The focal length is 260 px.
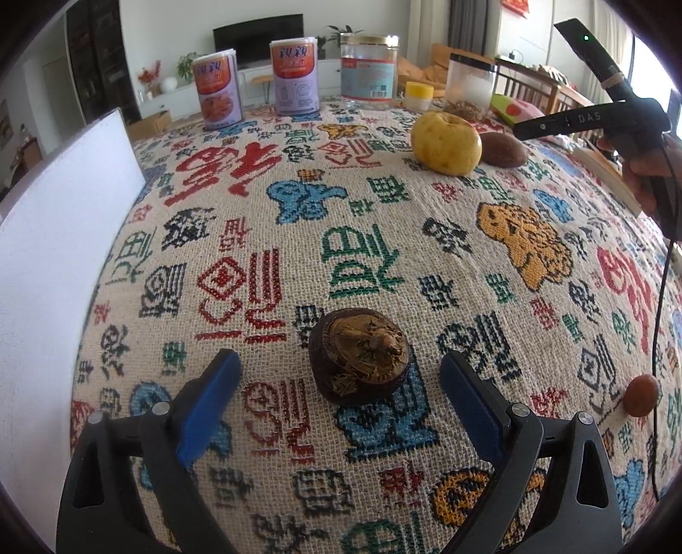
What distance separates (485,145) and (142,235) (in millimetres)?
343

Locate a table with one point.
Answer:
(426, 238)

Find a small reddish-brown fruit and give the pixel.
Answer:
(642, 394)

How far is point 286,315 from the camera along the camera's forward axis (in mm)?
129

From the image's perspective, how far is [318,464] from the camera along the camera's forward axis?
87 mm

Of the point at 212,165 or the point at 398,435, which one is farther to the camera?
the point at 212,165

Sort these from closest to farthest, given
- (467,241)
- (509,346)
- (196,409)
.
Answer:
1. (196,409)
2. (509,346)
3. (467,241)

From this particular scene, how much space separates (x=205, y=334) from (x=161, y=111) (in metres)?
2.834

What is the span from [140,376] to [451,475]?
15.8 centimetres

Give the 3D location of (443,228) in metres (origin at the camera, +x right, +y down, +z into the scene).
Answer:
(0.072, -0.037, 0.167)

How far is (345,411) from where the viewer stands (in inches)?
3.97

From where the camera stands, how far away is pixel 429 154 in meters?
0.200

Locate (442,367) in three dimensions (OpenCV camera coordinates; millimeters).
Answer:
(46, 37, 105)

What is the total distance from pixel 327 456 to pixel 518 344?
111mm

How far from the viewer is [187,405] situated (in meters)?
0.069

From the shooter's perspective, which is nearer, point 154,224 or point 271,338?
point 271,338

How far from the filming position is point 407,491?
0.078 m

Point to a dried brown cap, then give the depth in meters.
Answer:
[359, 354], 0.092 meters

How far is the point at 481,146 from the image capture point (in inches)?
7.39

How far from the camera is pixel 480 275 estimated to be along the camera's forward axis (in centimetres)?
14.3
